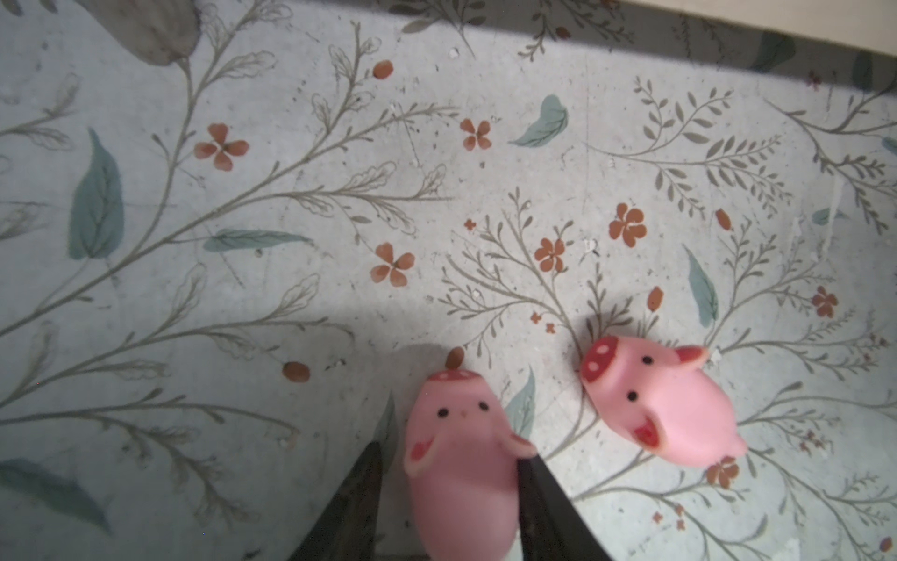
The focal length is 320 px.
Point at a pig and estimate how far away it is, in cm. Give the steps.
Location: (661, 404)
Edges: (607, 425), (710, 379)
Size in the image = √((710 − 607)² + (425 − 379)²) = 113 px
Real size ≈ 3.3 cm
Distance from the camera = focal length × real size ÷ size in the image = 320 × 3.3 ÷ 113 = 9.3 cm
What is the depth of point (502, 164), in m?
0.117
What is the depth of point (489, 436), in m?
0.083
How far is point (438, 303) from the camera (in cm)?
10.7
